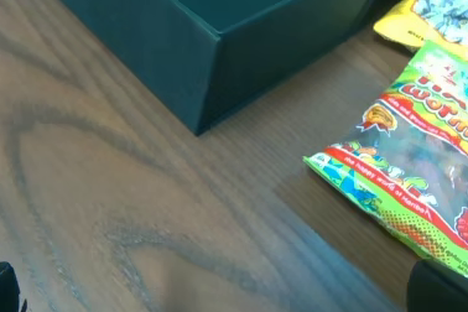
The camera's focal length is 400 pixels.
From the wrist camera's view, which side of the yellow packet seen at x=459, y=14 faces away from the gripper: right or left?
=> Right.
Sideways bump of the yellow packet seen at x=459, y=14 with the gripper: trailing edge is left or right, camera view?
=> Left.
